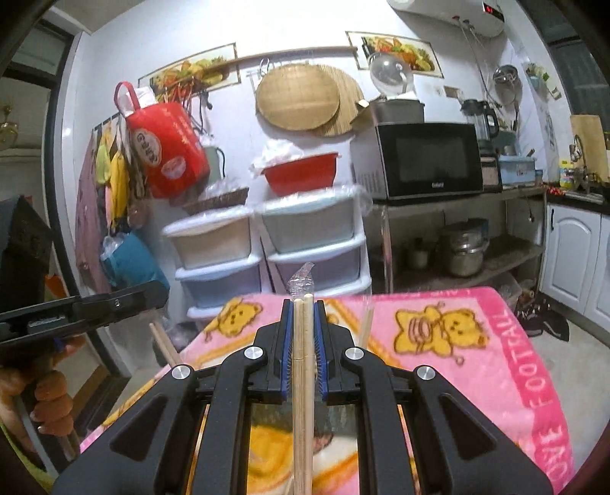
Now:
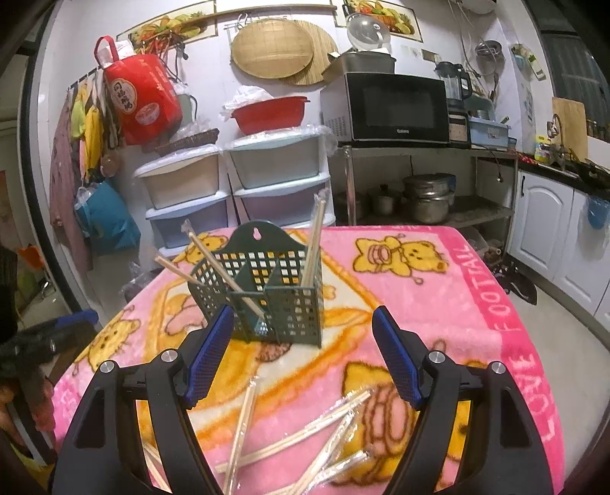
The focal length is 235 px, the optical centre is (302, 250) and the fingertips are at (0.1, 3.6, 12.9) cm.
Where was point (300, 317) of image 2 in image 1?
[342, 411]
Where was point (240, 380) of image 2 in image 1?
[281, 470]
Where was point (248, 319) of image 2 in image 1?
[286, 410]
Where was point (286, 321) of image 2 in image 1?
[327, 414]
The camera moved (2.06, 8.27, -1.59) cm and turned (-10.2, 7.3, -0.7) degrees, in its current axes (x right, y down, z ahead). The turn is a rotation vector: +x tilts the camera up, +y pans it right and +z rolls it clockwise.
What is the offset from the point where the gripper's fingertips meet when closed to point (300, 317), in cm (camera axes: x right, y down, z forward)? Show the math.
Match in image 1: (342, 411)
Lens distortion: too large to triangulate
Estimated depth: about 28.8 cm
Right of the camera: about -0.3 cm
Down from the camera: about 8.5 cm
From the fingertips = (right, down, depth) - fingertips = (-0.3, 8.5, 28.8) - (0.1, 3.6, 12.9) = (-0.4, 4.9, 15.9) cm
Between the fingers? no
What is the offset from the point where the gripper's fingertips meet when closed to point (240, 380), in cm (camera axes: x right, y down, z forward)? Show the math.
Match in image 1: (281, 470)
Lens distortion: too large to triangulate
Estimated depth: about 26.5 cm
Right of the camera: about -8.1 cm
Down from the camera: about 17.0 cm
From the fingertips = (right, down, depth) - fingertips = (-8.1, 17.0, 26.5) - (0.1, 3.6, 12.9) = (-8.2, 13.4, 13.6) cm
Between the fingers? no
